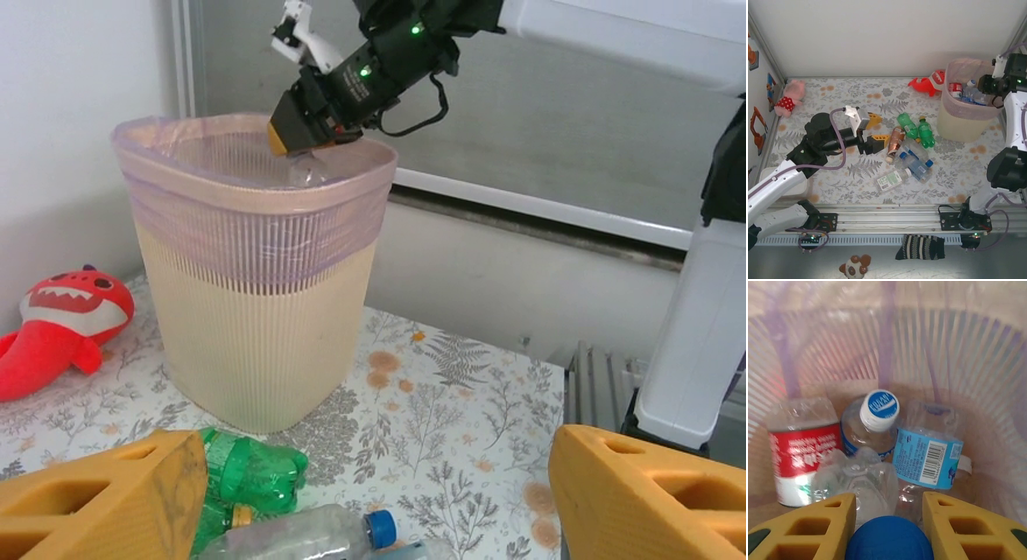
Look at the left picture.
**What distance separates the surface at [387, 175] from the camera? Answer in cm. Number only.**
45.5

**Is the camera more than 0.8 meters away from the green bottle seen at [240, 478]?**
No

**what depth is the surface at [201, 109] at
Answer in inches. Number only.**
32.7

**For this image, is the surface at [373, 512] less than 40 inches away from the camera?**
Yes

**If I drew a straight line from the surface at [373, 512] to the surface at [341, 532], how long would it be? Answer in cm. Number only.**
3.4

